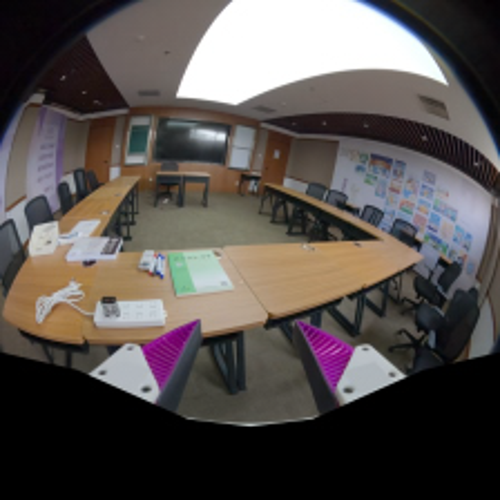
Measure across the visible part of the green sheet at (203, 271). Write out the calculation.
Physical size ≈ 19.5 cm
Edges: (172, 275), (221, 269)
Apparent size = √((221 - 172)² + (275 - 269)²) = 49 px
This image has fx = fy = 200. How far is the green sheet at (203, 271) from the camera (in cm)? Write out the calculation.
Depth = focal length · physical size / apparent size = 200 · 19.5 / 49 = 79.6 cm
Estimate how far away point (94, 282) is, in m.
0.54
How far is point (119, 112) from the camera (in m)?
3.48
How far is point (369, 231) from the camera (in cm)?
210.6
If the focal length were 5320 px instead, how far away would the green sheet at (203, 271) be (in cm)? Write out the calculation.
Depth = focal length · physical size / apparent size = 5320 · 19.5 / 49 = 2117.1 cm
